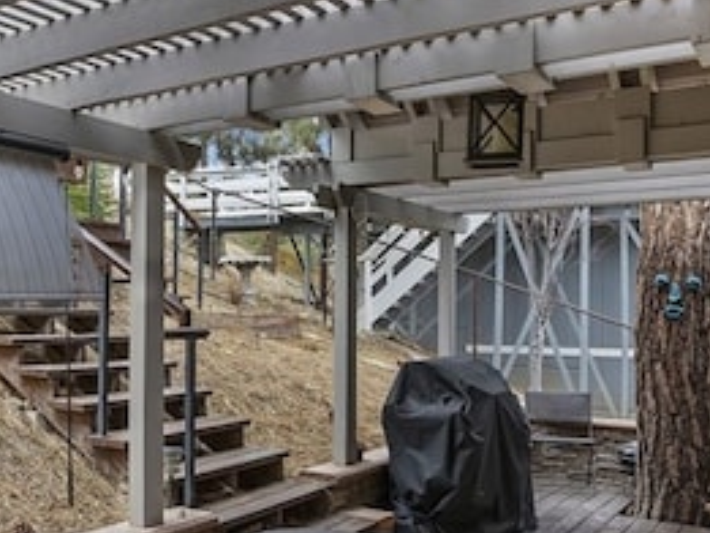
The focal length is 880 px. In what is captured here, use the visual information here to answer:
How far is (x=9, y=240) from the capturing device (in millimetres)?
3285

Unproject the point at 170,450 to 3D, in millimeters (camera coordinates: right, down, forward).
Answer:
(-1110, 1107, 5167)

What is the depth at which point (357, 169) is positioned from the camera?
601 cm

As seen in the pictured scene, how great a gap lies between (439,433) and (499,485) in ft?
1.68

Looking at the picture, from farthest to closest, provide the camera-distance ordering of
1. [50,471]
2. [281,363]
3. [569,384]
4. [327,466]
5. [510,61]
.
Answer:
[569,384] > [281,363] > [327,466] > [50,471] > [510,61]

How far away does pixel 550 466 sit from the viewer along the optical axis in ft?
28.6

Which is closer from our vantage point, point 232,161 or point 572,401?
point 572,401

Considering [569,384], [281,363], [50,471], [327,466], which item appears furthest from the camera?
[569,384]

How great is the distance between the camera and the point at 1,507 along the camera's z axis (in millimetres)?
4172

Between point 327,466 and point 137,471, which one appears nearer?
point 137,471

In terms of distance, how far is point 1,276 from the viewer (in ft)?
10.5

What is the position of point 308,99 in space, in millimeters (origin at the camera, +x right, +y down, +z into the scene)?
(-227, -759, 4093)

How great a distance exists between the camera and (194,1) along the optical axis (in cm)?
298

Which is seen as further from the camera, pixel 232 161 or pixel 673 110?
pixel 232 161

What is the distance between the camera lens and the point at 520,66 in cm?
368

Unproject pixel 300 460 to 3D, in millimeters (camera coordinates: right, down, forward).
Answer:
(-409, 1409, 6403)

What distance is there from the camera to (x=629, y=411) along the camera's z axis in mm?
11681

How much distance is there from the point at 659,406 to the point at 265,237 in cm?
833

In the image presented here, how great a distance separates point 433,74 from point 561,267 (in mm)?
8727

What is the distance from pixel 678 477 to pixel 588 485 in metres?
1.38

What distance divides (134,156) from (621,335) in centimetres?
880

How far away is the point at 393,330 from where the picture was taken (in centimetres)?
1302

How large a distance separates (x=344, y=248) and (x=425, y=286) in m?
7.08
